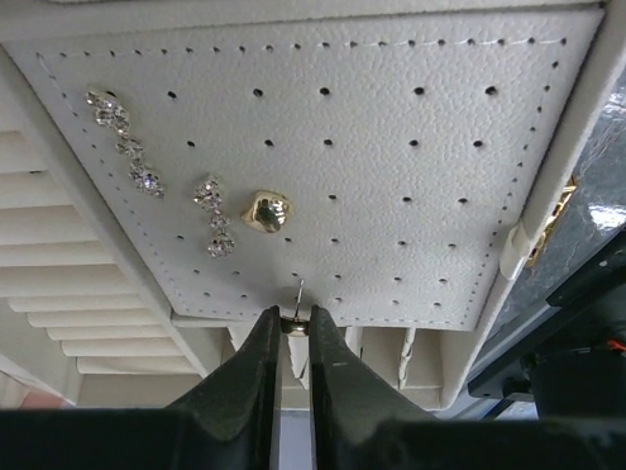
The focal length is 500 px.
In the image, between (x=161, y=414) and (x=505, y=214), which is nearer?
(x=161, y=414)

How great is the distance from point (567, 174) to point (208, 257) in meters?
0.088

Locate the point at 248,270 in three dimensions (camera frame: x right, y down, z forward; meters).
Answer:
(-0.018, 0.010, 0.137)

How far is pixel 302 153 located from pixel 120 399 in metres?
0.165

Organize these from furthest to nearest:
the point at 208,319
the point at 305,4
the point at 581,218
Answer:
the point at 581,218 → the point at 208,319 → the point at 305,4

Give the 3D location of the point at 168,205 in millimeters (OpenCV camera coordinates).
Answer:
(-34, -7, 117)

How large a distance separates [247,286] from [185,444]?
11.2 centimetres

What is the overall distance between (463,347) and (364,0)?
12.6 cm

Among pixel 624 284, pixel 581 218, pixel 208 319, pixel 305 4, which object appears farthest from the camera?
pixel 624 284

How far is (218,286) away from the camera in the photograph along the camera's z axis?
0.478 feet

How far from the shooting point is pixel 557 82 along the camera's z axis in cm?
8.2

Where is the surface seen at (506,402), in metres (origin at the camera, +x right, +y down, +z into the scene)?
(0.157, 0.136, 0.400)

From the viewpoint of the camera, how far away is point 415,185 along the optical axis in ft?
0.344

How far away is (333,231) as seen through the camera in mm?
120

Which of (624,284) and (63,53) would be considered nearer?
(63,53)

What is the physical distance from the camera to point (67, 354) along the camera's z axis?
0.672 ft

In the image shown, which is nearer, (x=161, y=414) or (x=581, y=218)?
(x=161, y=414)

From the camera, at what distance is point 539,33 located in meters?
0.076

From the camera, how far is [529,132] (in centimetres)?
9.1

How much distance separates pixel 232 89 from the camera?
0.089 metres

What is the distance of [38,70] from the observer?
0.286 feet

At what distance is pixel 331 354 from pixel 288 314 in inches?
1.12

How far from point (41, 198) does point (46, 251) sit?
0.084ft
